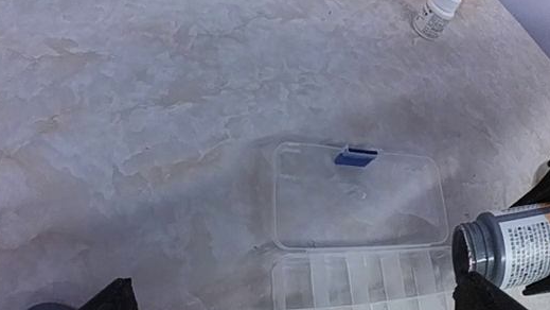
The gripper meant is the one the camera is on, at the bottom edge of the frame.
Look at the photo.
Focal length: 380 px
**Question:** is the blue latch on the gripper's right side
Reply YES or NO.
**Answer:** YES.

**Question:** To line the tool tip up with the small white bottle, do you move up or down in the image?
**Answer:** Up.

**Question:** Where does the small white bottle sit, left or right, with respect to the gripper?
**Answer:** Right.

